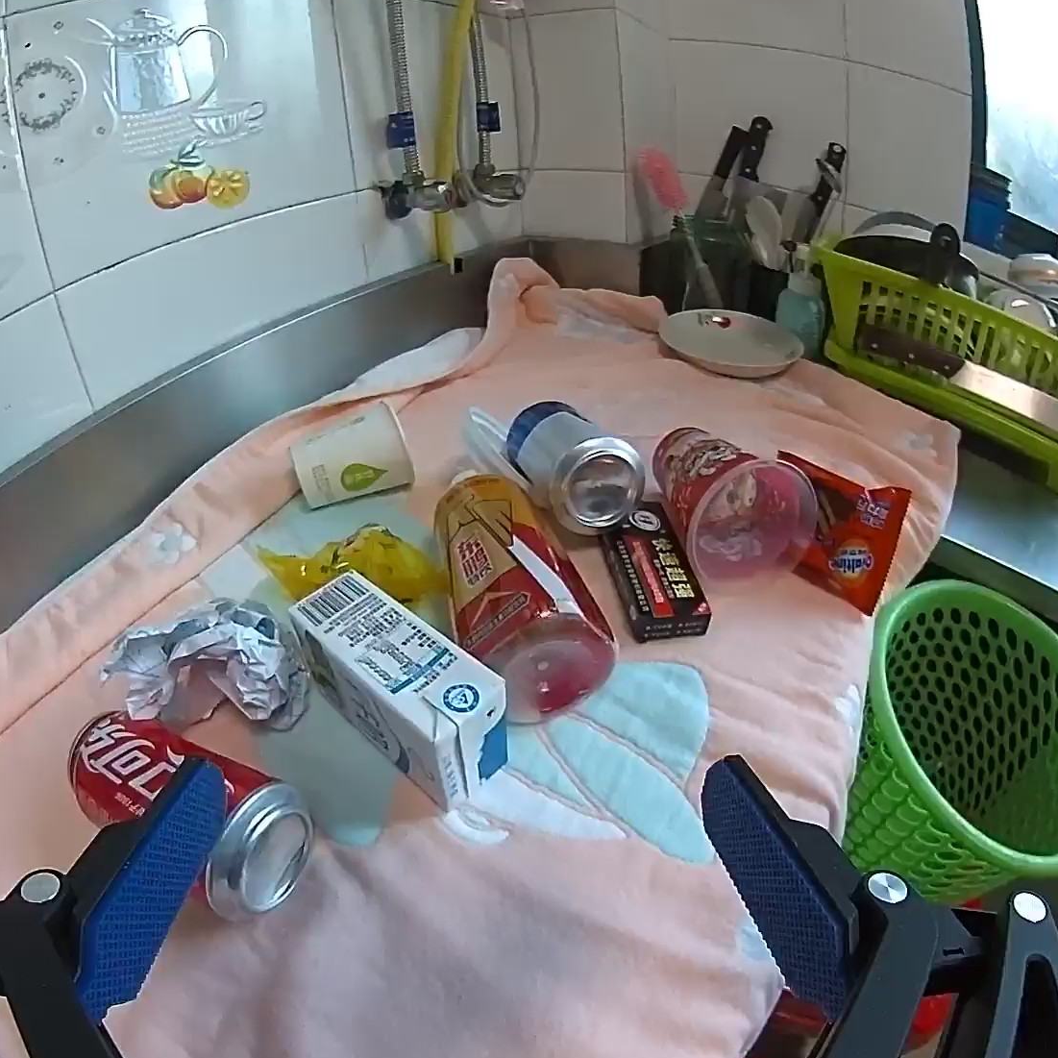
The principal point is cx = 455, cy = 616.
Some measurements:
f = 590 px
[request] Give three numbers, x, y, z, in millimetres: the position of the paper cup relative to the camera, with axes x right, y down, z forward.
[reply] (-75, -100, 422)
